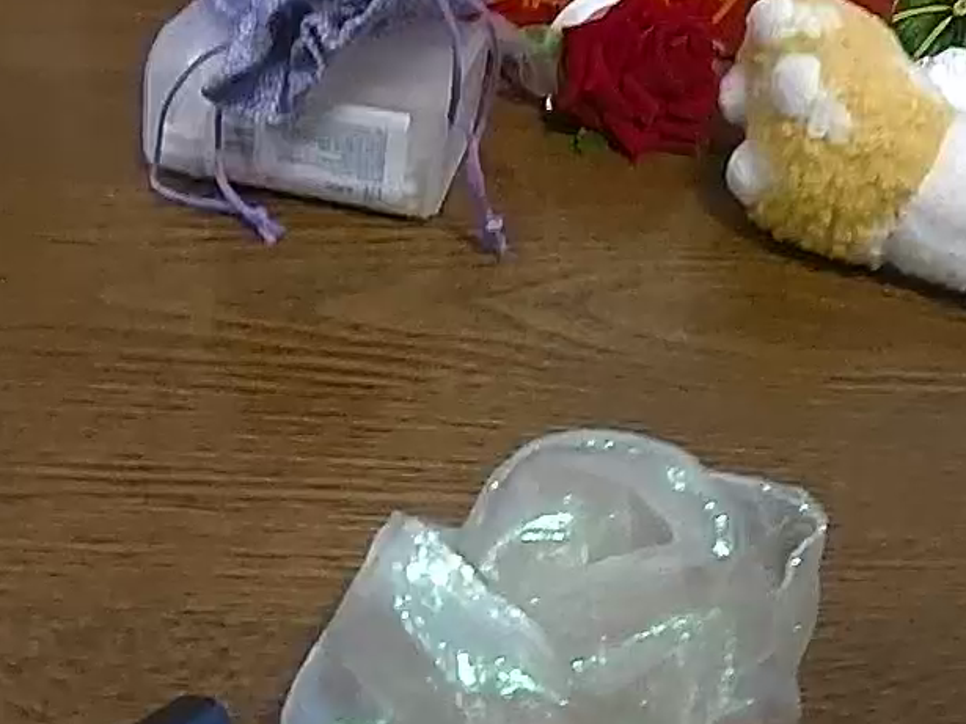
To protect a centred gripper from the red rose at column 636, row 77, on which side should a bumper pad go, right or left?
right
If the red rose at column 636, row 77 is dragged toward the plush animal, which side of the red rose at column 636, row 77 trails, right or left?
left
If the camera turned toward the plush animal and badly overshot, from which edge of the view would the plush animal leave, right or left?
left
